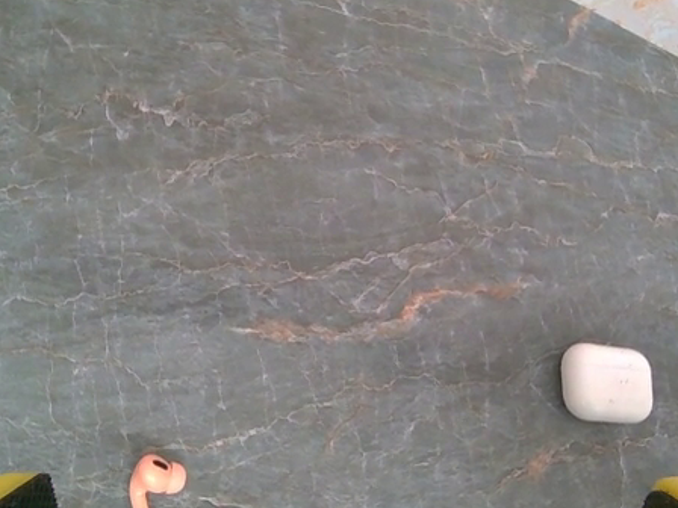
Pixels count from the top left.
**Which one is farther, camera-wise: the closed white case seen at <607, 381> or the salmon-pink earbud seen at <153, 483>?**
the closed white case

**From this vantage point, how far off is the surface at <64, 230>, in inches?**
10.8 in

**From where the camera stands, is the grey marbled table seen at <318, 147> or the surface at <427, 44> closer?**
the grey marbled table seen at <318, 147>

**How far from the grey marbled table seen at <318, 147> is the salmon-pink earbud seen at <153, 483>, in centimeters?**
19.3 cm

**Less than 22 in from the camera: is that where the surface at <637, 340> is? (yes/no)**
yes

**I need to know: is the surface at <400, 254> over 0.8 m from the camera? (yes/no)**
no

